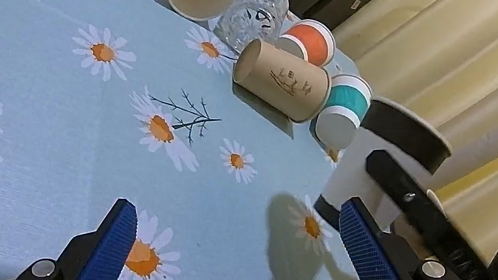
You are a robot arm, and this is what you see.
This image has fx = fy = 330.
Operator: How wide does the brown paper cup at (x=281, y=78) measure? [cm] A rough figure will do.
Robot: 6 cm
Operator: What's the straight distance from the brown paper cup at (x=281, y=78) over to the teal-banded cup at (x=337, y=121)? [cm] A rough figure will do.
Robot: 11 cm
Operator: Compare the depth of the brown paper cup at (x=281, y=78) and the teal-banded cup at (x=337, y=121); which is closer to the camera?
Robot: the brown paper cup
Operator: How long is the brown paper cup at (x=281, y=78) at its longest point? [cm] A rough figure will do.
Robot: 10 cm
